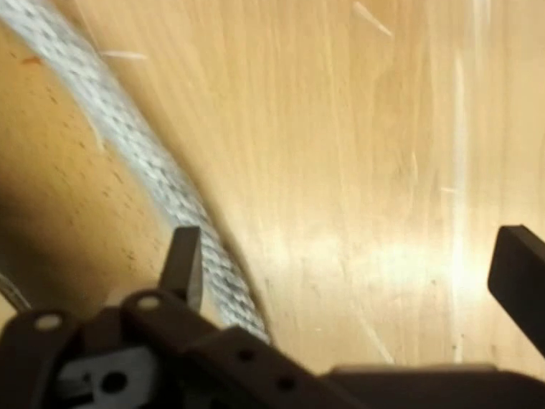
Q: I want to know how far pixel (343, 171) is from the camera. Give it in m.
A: About 0.227 m
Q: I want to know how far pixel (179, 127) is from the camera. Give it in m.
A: About 0.223 m
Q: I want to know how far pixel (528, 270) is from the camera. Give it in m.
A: About 0.141 m
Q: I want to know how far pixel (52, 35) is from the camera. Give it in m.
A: About 0.196 m
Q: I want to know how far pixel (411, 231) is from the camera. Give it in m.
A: About 0.238 m
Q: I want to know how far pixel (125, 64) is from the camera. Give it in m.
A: About 0.212 m
